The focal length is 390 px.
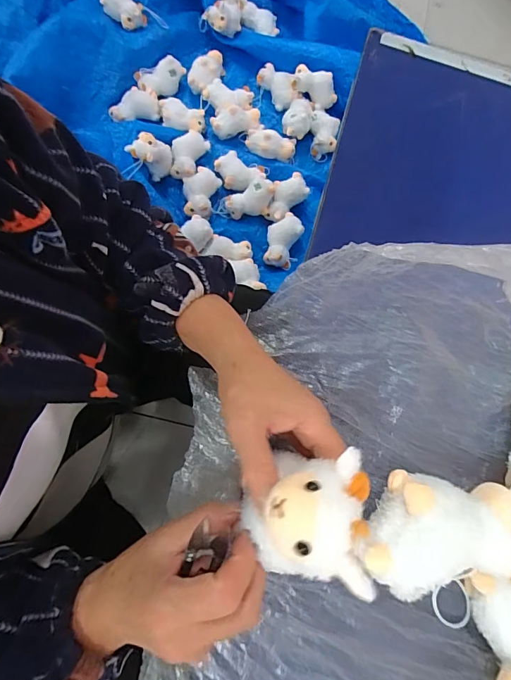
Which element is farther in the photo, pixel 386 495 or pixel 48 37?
pixel 48 37

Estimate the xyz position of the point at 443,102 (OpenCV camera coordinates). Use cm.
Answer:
(20.9, -26.5, 40.2)

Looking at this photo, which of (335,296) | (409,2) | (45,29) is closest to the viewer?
(335,296)

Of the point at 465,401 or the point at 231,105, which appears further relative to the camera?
the point at 231,105

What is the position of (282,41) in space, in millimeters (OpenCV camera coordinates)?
(67, -735, 883)

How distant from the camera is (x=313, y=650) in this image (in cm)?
31.4

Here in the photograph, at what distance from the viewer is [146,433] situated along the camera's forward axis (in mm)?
849

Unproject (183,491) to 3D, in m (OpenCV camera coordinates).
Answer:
(-0.056, 0.116, 0.325)

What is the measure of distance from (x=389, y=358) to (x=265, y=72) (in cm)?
89.2

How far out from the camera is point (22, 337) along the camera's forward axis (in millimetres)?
236

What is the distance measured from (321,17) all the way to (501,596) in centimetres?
115.8

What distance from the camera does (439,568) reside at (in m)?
0.274

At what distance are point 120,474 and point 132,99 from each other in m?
0.820

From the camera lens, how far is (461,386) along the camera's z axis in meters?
0.352

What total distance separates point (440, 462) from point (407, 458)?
0.101 feet

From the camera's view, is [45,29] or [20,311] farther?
[45,29]

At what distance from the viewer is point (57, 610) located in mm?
268

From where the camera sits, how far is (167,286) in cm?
29.5

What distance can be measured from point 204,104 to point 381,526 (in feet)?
3.073

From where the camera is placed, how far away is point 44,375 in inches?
9.85

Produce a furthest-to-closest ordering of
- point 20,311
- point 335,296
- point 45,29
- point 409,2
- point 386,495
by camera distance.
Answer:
point 409,2, point 45,29, point 335,296, point 386,495, point 20,311

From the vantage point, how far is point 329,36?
93.6 centimetres

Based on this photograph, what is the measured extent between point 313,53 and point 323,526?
3.405ft
